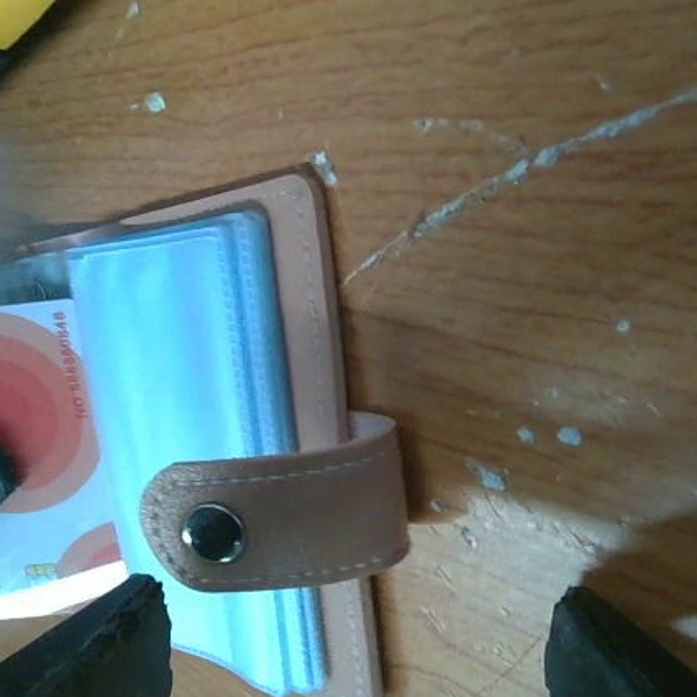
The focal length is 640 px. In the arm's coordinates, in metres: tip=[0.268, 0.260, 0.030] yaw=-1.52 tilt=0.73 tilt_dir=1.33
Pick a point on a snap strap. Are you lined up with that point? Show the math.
Snap strap: pixel (276, 522)
Spot straight below the gripper: (441, 556)
Gap right in the picture ≈ -0.012 m
Gap up in the picture ≈ 0.013 m
Picture right, in the arm's axes = (cos(yaw), sin(yaw)) = (cos(-1.52), sin(-1.52)) = (0.051, -0.999)
Picture up, in the arm's axes = (-sin(yaw), cos(yaw)) = (0.999, 0.051)
Move = gap right * picture right + gap up * picture up = -0.012 * (0.051, -0.999) + 0.013 * (0.999, 0.051) = (0.012, 0.013) m
Target = tip + move = (0.268, 0.260) + (0.012, 0.013) = (0.280, 0.273) m
Length of the move = sqrt(0.012^2 + 0.013^2) = 0.018 m
Lined up (within 0.02 m)? 0.018 < 0.02, so yes
